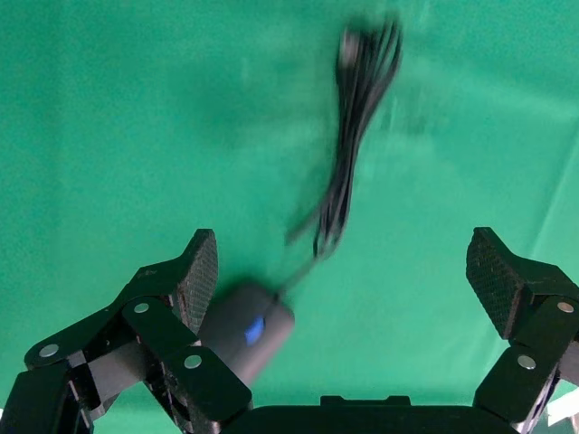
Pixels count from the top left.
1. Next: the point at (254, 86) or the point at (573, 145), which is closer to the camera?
point at (254, 86)
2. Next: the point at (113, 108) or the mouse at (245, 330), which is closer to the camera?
point at (113, 108)
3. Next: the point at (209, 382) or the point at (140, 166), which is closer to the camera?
point at (209, 382)
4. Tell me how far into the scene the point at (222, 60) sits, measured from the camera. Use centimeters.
23.5
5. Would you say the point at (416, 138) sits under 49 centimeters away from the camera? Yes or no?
Yes
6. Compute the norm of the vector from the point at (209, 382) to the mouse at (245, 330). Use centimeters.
20.0
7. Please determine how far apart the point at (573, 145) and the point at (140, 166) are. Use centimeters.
31.1
